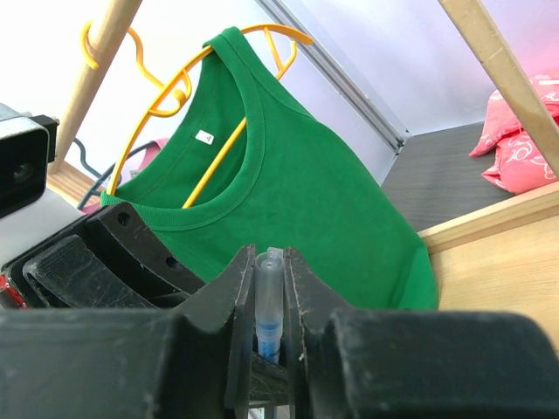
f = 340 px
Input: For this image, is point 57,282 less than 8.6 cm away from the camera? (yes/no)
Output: No.
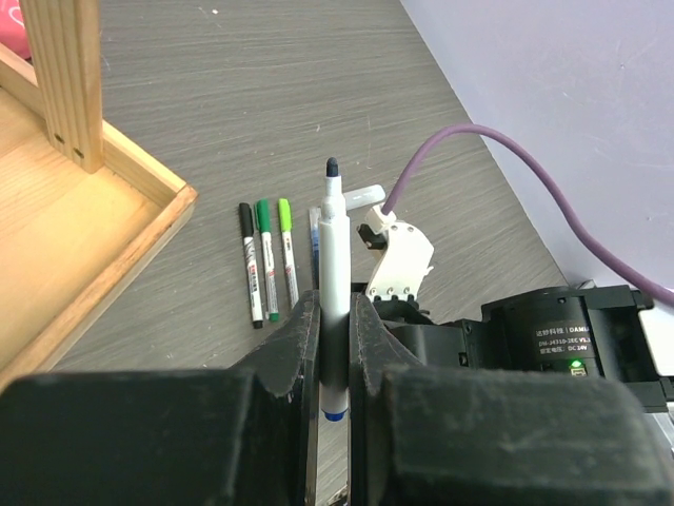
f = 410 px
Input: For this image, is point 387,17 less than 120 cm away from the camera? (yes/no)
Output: Yes.
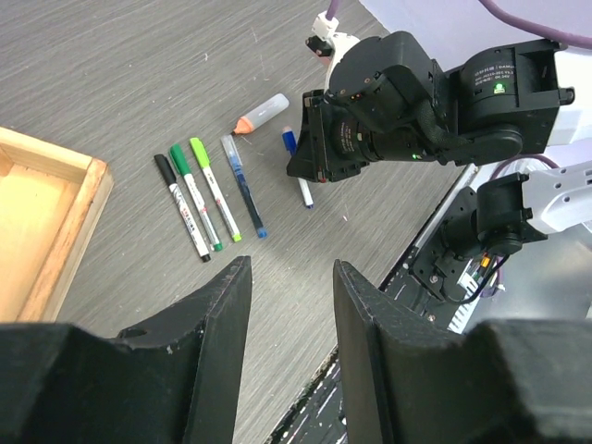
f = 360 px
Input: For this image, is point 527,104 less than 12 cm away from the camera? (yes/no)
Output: No.
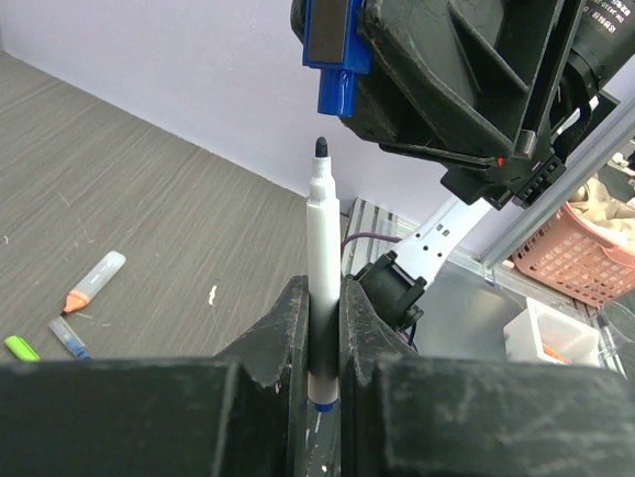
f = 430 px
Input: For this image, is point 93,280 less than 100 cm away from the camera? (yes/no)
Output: Yes.
